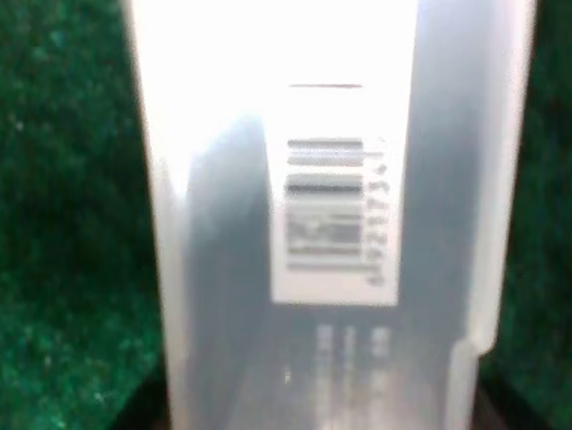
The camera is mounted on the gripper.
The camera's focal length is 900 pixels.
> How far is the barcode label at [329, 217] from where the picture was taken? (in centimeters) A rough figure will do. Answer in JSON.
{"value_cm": 9}
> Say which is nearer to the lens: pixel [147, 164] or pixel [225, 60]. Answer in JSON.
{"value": "pixel [225, 60]"}
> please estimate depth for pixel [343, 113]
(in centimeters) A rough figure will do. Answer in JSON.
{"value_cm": 8}
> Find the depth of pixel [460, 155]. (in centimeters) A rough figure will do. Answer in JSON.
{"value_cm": 9}
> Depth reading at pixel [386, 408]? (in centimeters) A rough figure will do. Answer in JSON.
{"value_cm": 10}
